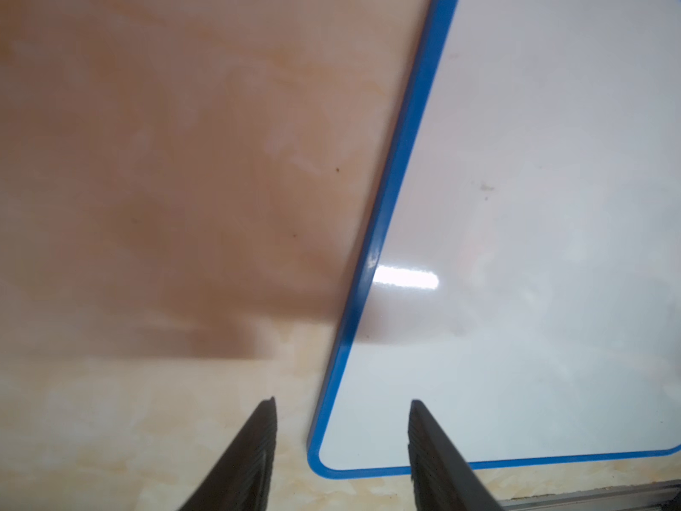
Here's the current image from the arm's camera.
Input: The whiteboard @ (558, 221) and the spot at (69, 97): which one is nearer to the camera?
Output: the spot at (69, 97)
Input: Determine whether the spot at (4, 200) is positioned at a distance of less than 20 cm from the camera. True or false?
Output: true
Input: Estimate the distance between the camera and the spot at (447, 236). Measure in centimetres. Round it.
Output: about 10 cm
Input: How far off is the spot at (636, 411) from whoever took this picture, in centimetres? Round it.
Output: about 18 cm
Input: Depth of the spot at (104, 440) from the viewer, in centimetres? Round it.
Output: about 11 cm
